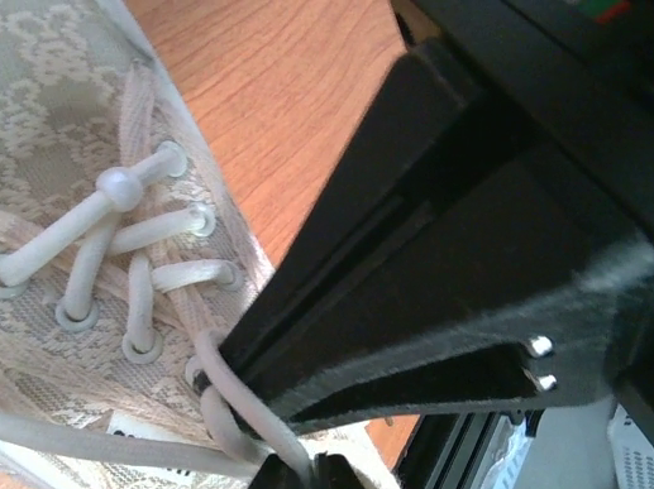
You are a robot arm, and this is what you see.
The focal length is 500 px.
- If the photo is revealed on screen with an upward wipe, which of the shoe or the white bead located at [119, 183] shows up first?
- The shoe
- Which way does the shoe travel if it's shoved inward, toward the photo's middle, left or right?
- Right
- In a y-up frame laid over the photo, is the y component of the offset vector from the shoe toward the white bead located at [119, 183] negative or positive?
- Positive
